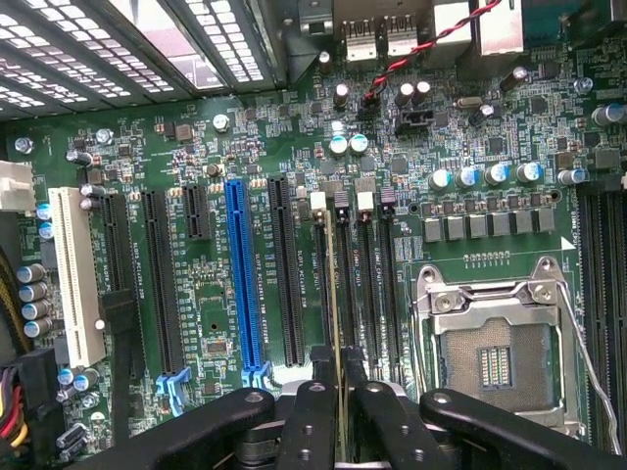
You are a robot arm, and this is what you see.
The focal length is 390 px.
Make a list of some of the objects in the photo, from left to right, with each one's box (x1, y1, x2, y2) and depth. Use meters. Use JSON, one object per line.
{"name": "green motherboard", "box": [7, 41, 627, 440], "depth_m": 0.181}
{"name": "red and black wire", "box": [364, 0, 502, 100], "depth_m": 0.156}

